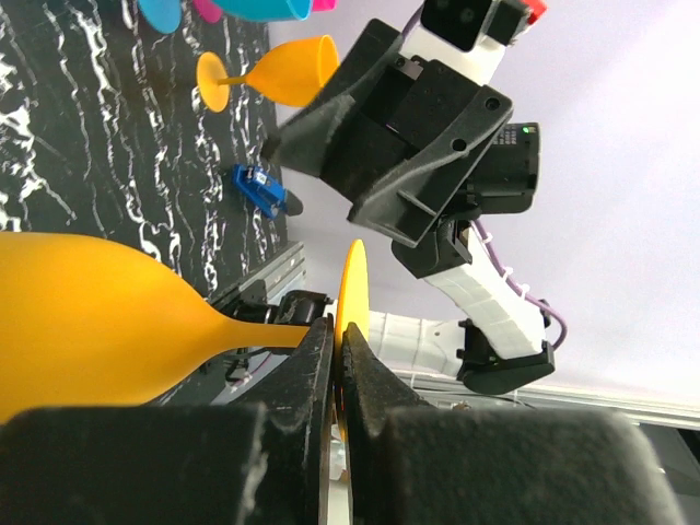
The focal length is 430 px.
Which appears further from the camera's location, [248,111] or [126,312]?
[248,111]

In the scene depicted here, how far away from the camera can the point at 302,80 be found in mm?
505

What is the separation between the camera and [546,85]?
670 mm

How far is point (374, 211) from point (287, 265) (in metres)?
0.64

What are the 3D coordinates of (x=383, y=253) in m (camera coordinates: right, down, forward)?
(0.082, -0.024, 0.858)

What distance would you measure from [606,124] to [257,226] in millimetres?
579

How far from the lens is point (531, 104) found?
68.6 centimetres

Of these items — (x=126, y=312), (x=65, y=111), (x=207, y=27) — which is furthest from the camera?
(x=207, y=27)

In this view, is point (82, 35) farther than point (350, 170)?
Yes

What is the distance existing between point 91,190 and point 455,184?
1.081ft

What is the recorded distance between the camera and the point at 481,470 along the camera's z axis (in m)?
0.03

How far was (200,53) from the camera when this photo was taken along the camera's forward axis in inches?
21.35

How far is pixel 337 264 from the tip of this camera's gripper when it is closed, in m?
0.75

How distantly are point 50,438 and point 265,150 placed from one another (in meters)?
0.18

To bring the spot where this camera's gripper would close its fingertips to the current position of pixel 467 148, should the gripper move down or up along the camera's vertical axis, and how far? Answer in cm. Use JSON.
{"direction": "up", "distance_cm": 8.1}

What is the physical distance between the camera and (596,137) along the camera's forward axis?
67.1 centimetres

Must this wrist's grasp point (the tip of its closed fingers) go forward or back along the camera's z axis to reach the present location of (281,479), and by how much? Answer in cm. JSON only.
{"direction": "back", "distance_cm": 10.1}

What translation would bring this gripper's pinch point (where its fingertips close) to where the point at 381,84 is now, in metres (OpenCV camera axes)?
(0.026, -0.132, 0.117)

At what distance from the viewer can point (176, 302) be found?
15.1 cm

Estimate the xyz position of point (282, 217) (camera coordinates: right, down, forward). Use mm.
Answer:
(-113, -92, 814)

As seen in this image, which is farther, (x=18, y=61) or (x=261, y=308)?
(x=261, y=308)

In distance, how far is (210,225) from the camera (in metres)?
0.58

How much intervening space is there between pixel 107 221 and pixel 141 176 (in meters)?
0.07

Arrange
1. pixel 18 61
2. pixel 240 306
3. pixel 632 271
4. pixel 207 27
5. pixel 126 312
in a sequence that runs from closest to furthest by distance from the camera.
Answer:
pixel 126 312 → pixel 18 61 → pixel 207 27 → pixel 240 306 → pixel 632 271

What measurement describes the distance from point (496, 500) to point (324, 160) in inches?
9.61

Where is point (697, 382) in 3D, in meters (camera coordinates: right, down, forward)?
(0.637, 0.210, 0.759)

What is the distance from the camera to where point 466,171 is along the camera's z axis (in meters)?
0.25
